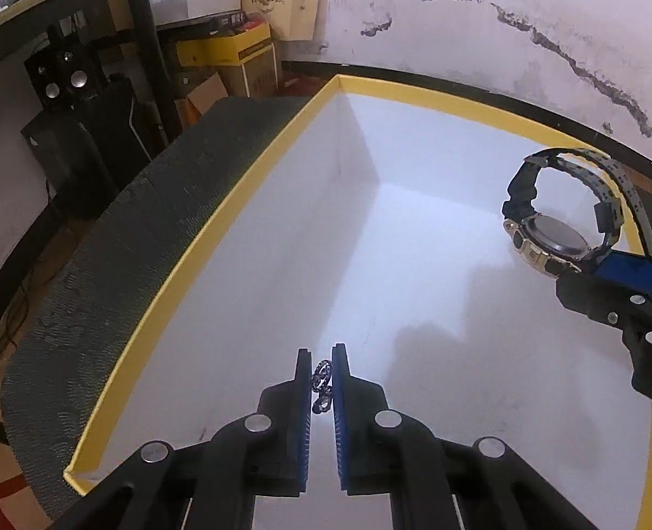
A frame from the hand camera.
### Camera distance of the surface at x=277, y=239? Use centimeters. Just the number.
21.5

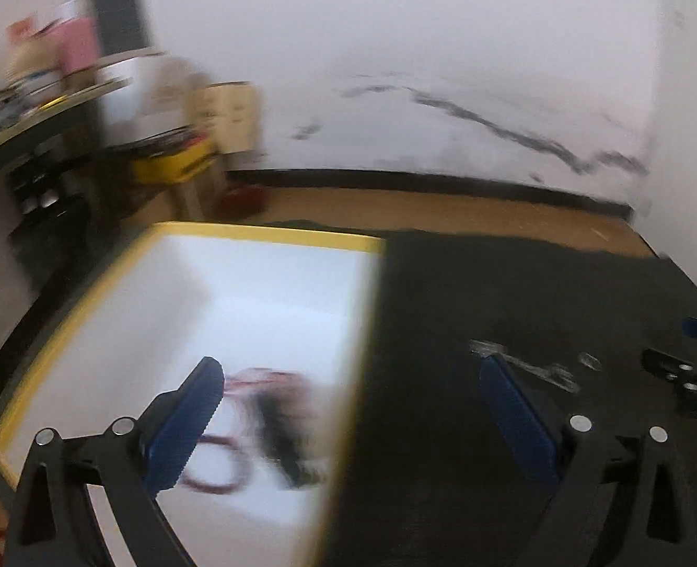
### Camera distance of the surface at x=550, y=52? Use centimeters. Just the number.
98.8

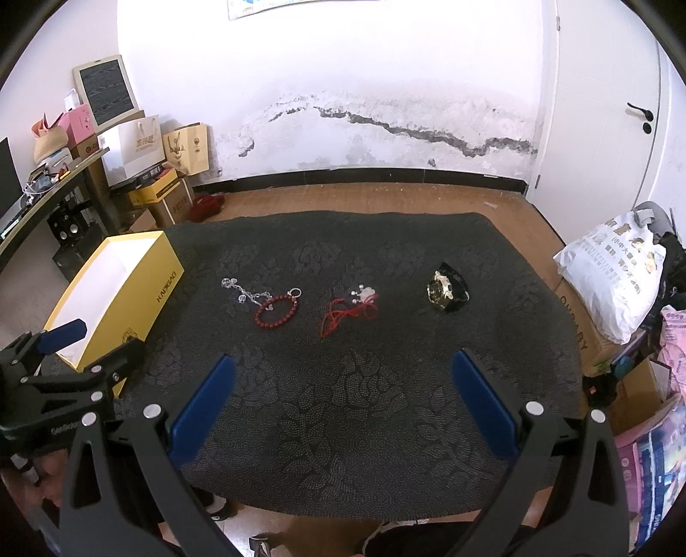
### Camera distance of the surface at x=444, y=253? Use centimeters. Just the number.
47.6

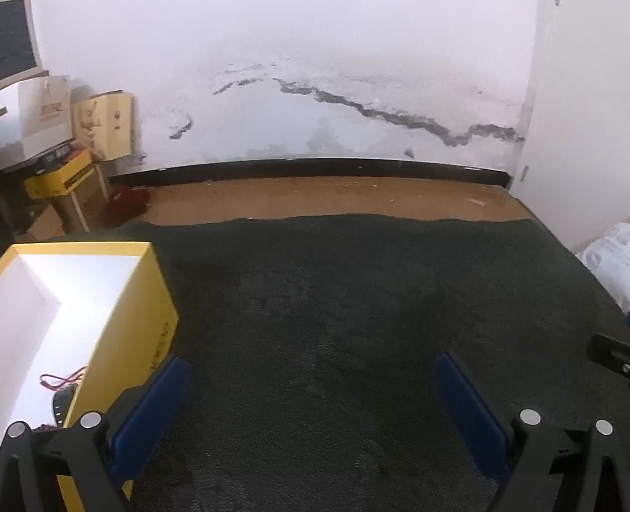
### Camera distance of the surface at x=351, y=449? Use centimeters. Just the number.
21.9

